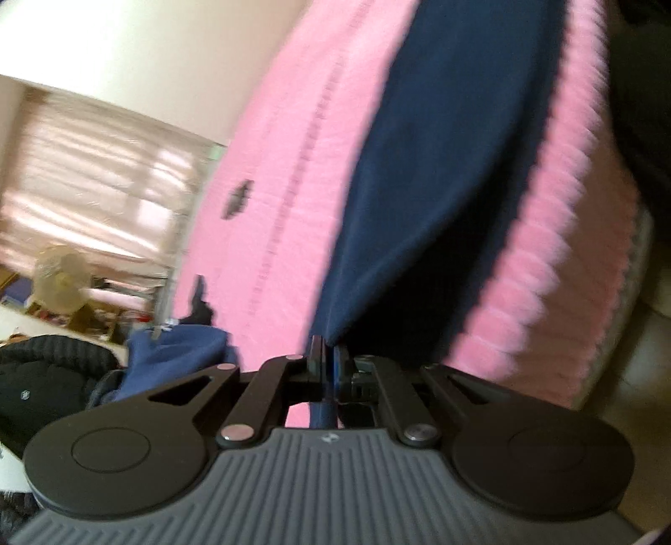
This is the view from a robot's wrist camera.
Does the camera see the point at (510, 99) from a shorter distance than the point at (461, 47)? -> Yes.
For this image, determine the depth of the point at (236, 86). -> 126.5 cm.
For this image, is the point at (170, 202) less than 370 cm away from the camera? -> Yes.
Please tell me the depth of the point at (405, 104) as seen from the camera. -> 23.1 cm.
